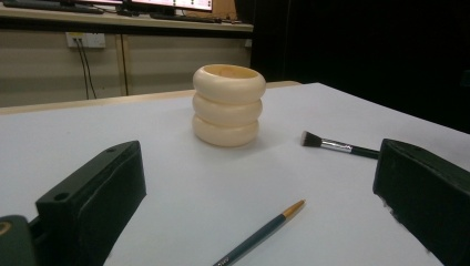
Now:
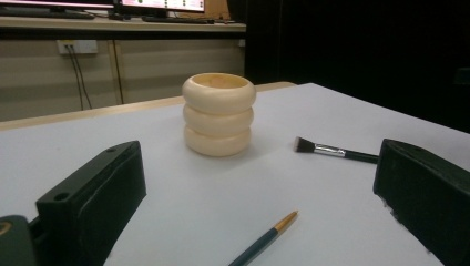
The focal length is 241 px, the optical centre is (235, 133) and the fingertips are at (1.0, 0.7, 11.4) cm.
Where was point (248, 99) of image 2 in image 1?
[258, 90]
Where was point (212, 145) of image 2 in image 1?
[220, 135]
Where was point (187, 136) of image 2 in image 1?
[196, 126]
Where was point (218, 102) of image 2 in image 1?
[229, 91]
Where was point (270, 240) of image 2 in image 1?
[278, 225]
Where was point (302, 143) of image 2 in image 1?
[309, 137]
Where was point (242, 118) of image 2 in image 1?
[251, 109]
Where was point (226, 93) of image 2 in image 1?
[237, 83]
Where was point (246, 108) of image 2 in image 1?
[255, 99]
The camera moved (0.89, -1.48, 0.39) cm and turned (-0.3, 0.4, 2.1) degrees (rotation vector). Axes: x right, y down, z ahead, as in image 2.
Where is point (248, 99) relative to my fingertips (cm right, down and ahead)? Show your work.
Match in image 1: (258, 90)
Lens distortion: small
Corrected for the turn = (258, 90) rotated by (0.3, -0.4, -2.1) degrees = (255, 88)
Disparity in y = 88 - 99 = -11 px
Pixels from centre = 88 - 133 = -45 px
Depth = (focal length × move down - pixels from centre × move ahead) / disparity = (241 × (-1.48) - (-45) × 0.39) / (-11) = (-356.68 - (-17.55)) / (-11) = -339.13 / (-11) = 30.8 cm
Right of the camera = (x - centre x) × depth / focal length = (248 - 235) × 30.8 / 241 = 1.7 cm
Down from the camera = (y - centre y) × depth / focal length = (99 - 133) × 30.8 / 241 = -4.3 cm
From the fingertips = (right, down, depth) - fingertips = (1.7, -4.3, 30.8) - (1.0, 0.7, 11.4) = (0.7, -5.0, 19.4) cm
Would the fingertips close on that exact spot? no
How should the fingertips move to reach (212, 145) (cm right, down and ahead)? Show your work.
Match in image 1: (220, 135)
Lens distortion: small
Corrected for the turn = (220, 135) rotated by (0.3, -0.4, -2.1) degrees = (218, 134)
Disparity in y = 134 - 145 = -11 px
Pixels from centre = 134 - 133 = 1 px
Depth = (focal length × move down - pixels from centre × move ahead) / disparity = (241 × (-1.48) - 1 × 0.39) / (-11) = (-356.68 - 0.39) / (-11) = -357.07 / (-11) = 32.5 cm
Right of the camera = (x - centre x) × depth / focal length = (212 - 235) × 32.5 / 241 = -3.1 cm
Down from the camera = (y - centre y) × depth / focal length = (145 - 133) × 32.5 / 241 = 1.6 cm
From the fingertips = (right, down, depth) - fingertips = (-3.1, 1.6, 32.5) - (1.0, 0.7, 11.4) = (-4.1, 0.9, 21.1) cm
Would the fingertips close on that exact spot? no
